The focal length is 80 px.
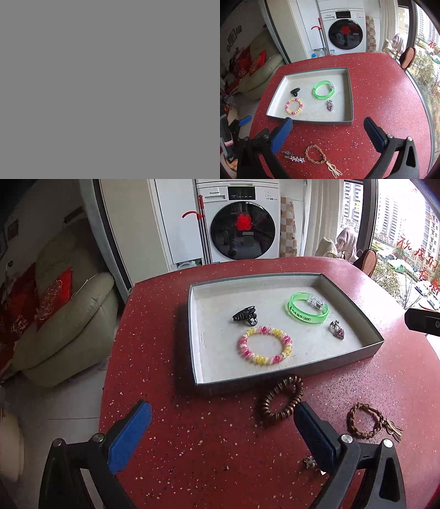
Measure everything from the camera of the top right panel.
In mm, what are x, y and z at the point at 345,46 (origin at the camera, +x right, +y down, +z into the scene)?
(265, -723, 1111)

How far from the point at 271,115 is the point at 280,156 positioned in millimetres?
158

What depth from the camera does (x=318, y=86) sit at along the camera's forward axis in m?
0.314

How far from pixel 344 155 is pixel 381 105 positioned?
0.609 feet

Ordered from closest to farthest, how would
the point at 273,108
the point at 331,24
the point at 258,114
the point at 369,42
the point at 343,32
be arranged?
the point at 273,108 → the point at 258,114 → the point at 331,24 → the point at 343,32 → the point at 369,42

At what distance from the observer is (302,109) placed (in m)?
0.269

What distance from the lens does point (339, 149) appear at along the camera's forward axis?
7.10 inches

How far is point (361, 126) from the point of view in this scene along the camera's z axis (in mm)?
205

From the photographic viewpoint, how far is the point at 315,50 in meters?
1.246

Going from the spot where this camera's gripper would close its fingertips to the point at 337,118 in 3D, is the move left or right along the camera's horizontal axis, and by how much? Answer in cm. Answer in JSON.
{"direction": "right", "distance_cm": 2.6}

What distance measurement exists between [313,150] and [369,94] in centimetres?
24.2

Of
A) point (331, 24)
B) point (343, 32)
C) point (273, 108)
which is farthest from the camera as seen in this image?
point (343, 32)

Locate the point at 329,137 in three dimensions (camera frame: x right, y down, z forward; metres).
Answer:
(0.004, 0.117, 0.204)

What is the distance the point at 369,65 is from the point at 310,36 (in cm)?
109.9

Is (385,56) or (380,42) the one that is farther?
(380,42)

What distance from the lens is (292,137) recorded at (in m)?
0.218

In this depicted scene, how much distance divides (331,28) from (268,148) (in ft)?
4.177

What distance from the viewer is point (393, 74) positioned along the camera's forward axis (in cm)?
28.7

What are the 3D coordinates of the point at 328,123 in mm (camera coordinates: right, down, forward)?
(3, 76, 207)

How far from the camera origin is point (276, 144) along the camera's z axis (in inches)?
2.41

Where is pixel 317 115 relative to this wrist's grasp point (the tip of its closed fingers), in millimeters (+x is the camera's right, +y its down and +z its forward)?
(-32, 29, 118)

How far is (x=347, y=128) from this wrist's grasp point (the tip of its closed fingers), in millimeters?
112

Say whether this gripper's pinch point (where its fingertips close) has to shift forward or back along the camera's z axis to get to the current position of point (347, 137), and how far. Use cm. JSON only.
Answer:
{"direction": "forward", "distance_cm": 6.7}

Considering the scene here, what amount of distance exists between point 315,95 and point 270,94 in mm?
267

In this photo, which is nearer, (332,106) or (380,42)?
(332,106)

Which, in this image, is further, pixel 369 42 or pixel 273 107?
pixel 369 42

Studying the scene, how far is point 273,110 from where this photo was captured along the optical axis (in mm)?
278
